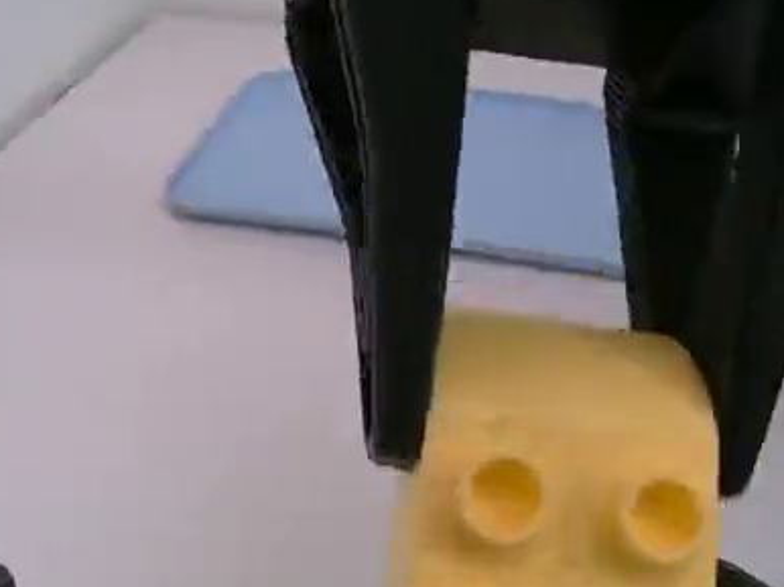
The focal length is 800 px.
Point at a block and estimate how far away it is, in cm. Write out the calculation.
Pixel: (551, 567)
Opposite edges: (395, 522), (716, 553)
Apparent size = sqrt((716 - 395)^2 + (553 - 522)^2) = 322 px
True size: about 3.1 cm
Distance = focal length * true size / apparent size = 800 * 3.1 / 322 = 7.7 cm
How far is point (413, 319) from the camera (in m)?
0.080
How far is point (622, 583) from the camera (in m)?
0.076
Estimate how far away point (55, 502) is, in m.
0.373
